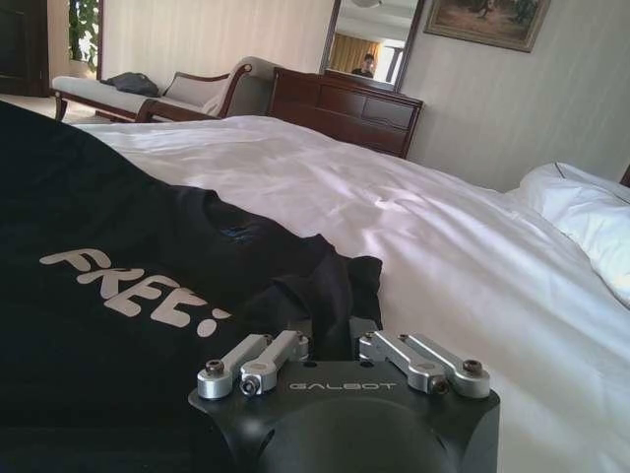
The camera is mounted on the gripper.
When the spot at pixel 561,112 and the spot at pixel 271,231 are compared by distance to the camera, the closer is the spot at pixel 271,231.
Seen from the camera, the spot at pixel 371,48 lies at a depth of 312 cm.
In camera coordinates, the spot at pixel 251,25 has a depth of 339 cm.
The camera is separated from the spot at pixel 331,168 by 91 cm.
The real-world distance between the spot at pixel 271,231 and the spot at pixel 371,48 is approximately 314 cm.
